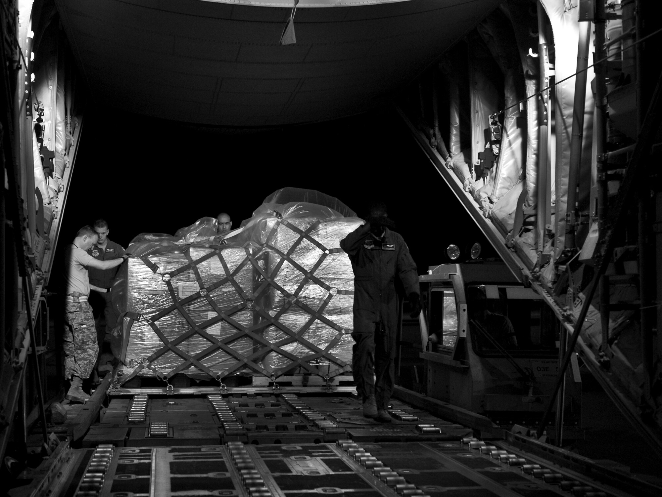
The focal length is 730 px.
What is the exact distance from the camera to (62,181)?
6699 millimetres

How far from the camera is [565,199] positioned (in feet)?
16.1

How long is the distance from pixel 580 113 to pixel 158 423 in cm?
359

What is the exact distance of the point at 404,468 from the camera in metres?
3.96

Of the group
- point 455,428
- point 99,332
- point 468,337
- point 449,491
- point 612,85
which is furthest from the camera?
point 99,332

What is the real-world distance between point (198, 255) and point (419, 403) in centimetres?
272

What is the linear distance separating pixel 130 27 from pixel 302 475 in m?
4.11

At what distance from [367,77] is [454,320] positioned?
2760mm

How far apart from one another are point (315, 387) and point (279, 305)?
2.96ft

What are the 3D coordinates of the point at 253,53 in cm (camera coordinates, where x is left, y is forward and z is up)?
(72, 675, 181)

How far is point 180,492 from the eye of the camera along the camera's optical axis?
3.36m

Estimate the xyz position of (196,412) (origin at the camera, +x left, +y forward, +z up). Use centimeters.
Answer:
(110, 593, -133)

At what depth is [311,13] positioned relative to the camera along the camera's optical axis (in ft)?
19.1

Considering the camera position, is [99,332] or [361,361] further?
[99,332]

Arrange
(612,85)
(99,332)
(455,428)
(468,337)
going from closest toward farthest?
(612,85)
(455,428)
(468,337)
(99,332)

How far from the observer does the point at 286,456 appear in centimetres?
423

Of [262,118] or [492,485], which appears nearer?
[492,485]

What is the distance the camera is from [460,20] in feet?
20.4

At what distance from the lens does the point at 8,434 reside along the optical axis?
3.47 m

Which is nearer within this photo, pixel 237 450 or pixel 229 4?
pixel 237 450

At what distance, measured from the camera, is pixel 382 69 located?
7.61 meters

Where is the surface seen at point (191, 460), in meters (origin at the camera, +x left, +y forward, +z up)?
(0.78, 4.08, -1.19)

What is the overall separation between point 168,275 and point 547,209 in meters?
3.79
